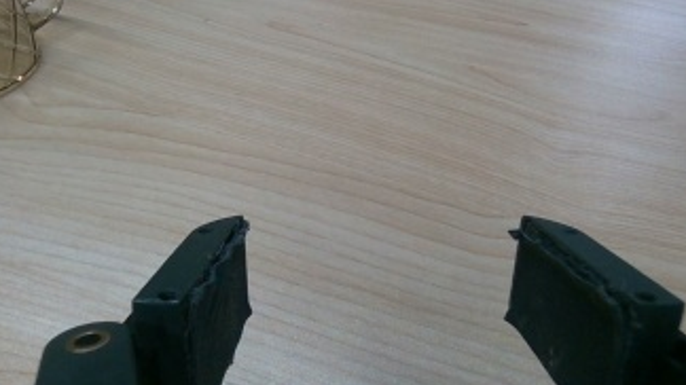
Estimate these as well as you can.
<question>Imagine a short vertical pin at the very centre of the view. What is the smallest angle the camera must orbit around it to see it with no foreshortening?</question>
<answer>49 deg.</answer>
